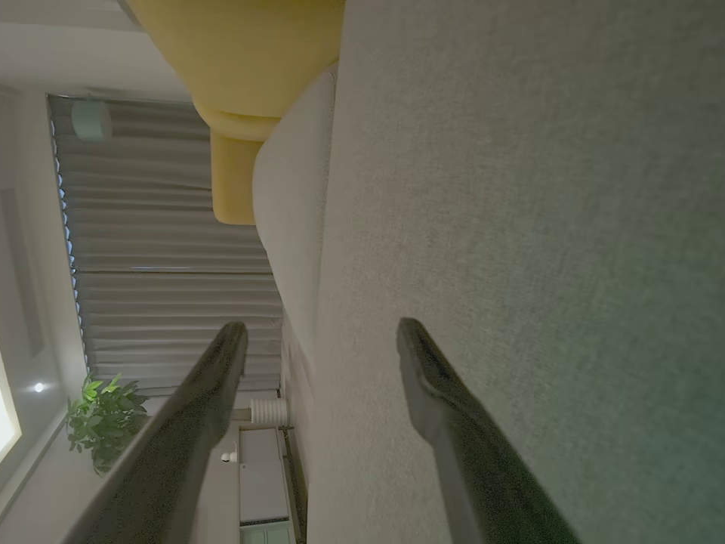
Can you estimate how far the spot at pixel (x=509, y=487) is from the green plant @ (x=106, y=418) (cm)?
378.4
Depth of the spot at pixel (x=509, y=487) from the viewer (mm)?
59
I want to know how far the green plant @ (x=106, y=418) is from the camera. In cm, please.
285.8
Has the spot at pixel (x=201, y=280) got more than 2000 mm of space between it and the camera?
Yes.
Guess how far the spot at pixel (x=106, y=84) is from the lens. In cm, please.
254.2
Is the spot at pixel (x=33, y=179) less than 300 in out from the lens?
Yes.
